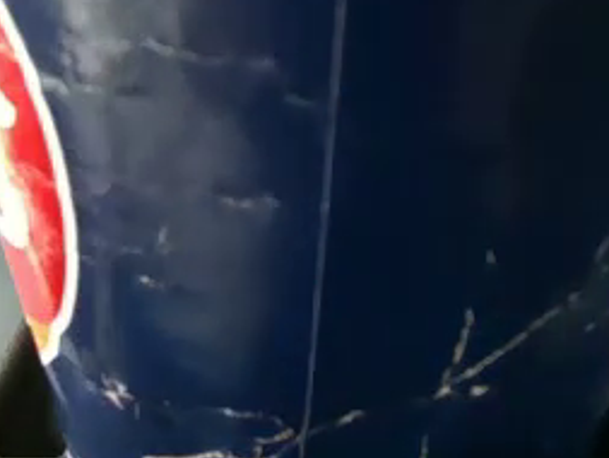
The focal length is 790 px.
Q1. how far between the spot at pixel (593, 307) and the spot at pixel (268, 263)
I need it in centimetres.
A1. Around 2.6 centimeters.

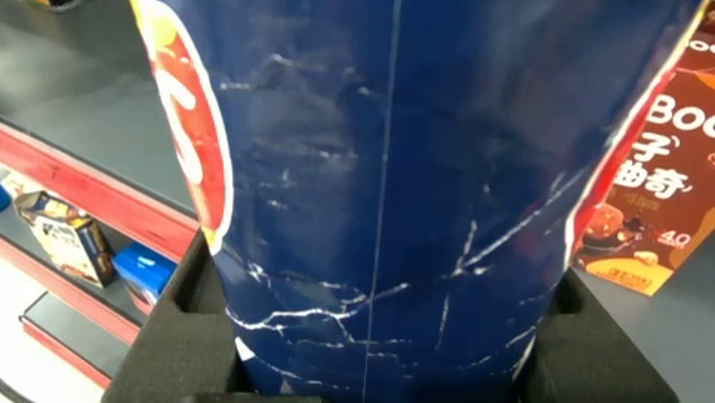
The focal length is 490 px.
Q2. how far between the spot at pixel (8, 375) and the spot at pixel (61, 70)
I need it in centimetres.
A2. Around 124.4 centimeters.

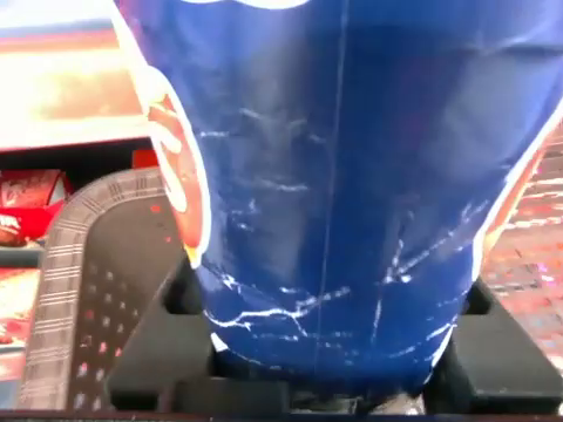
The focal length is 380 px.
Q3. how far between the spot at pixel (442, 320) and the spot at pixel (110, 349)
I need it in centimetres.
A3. Around 15.3 centimeters.

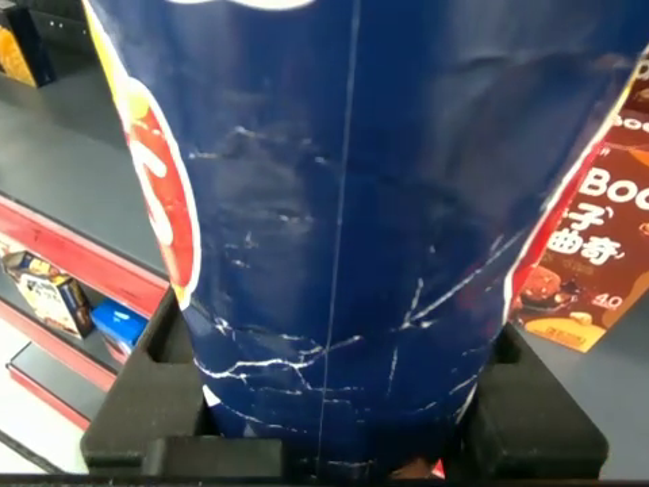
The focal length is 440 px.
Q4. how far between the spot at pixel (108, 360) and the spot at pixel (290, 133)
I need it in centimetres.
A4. Around 83.0 centimeters.

